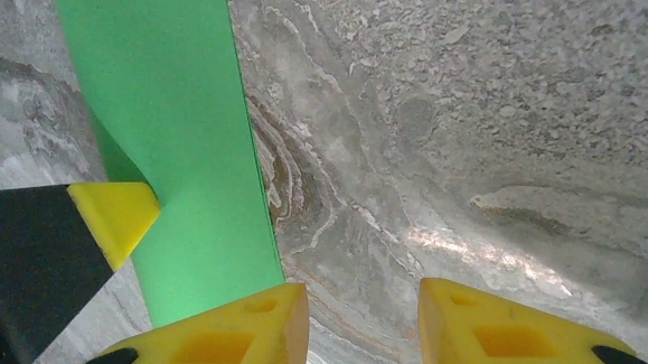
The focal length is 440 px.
To aim the arm at the narrow folded rectangular strip seen at column 157, row 91, jog it 82 mm to the left and 13 mm up.
The distance from the camera to the narrow folded rectangular strip seen at column 157, row 91 comes out to 176 mm.
